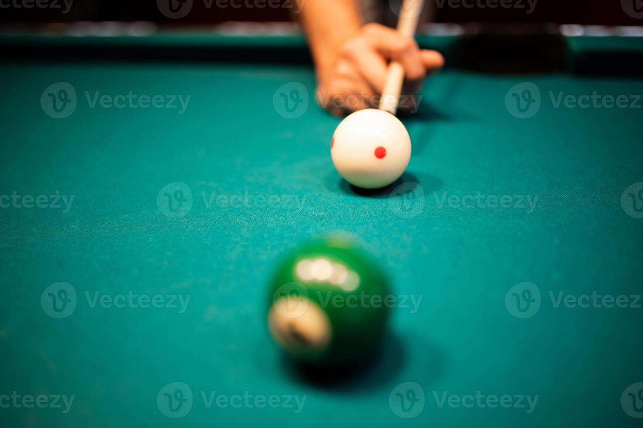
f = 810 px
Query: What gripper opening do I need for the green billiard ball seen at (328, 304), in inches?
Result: around 2.2 inches
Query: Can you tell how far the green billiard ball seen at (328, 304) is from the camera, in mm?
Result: around 375 millimetres
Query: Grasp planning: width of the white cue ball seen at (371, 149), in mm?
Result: around 54 millimetres
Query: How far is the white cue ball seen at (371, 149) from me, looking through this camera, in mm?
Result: around 535 millimetres
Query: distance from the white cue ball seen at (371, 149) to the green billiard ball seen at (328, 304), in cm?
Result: around 18.4 centimetres
